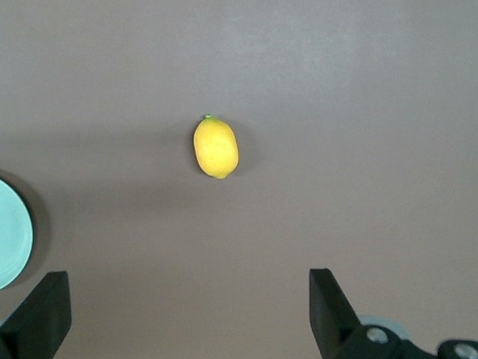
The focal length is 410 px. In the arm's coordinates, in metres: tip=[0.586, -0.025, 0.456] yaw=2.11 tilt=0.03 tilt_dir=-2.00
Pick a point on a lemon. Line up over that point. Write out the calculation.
Lemon: at (216, 146)
Where the gripper would land: (212, 144)
Gap right in the image ≈ 0.006 m
Gap up in the image ≈ -0.004 m
Image right, in the arm's axes = (cos(yaw), sin(yaw)) = (cos(2.11), sin(2.11)) = (-0.513, 0.858)
Image up, in the arm's axes = (-sin(yaw), cos(yaw)) = (-0.858, -0.513)
Move = gap right * image right + gap up * image up = 0.006 * (-0.513, 0.858) + (-0.004) * (-0.858, -0.513) = (0.000, 0.007) m
New position = tip + move = (0.586, -0.025) + (0.000, 0.007) = (0.586, -0.018) m
Distance to move = sqrt(0.000^2 + 0.007^2) = 0.007 m
Lined up to begin with (within 0.02 m)? 0.007 < 0.02, so yes
